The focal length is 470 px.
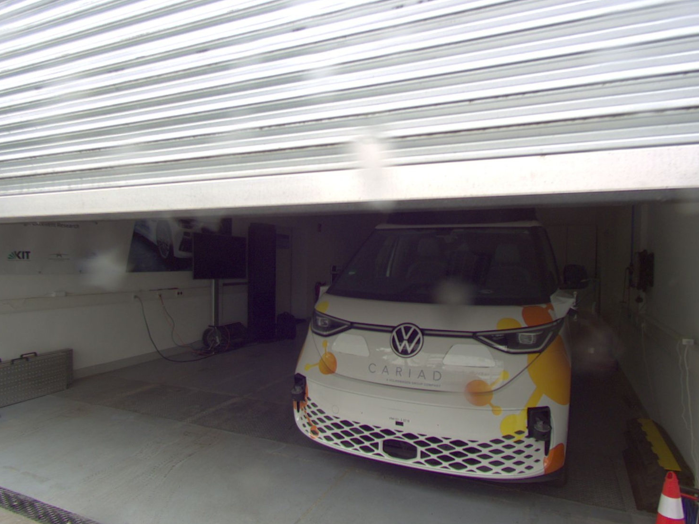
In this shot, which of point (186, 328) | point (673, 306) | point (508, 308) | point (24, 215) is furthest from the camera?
point (186, 328)

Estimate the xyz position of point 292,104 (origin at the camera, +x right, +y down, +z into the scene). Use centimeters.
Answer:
(-19, -50, 155)

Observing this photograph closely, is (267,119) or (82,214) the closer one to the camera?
(267,119)

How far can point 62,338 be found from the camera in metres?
5.44

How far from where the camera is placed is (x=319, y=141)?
5.69 feet

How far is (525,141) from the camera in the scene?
52.6 inches

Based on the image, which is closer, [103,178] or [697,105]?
[697,105]

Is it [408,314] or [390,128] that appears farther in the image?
[408,314]

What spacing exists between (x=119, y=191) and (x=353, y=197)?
1.09 m

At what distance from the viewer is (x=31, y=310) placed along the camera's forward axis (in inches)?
199

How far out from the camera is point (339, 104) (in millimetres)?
1421

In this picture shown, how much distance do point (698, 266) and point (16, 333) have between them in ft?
20.2

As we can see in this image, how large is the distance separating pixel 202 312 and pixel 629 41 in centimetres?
731

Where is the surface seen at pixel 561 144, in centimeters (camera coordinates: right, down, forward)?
(56, -30, 128)

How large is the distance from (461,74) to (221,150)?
0.97m

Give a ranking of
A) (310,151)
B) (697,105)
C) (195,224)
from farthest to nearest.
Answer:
(195,224), (310,151), (697,105)

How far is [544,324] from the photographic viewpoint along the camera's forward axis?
2900 millimetres

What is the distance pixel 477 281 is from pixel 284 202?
6.12 feet

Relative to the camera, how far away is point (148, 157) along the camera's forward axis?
193 centimetres

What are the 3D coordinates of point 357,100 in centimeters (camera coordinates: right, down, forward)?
(2, -48, 146)

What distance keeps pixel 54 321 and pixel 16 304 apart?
53 centimetres

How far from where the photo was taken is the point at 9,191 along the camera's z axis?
237cm

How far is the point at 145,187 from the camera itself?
75.8 inches
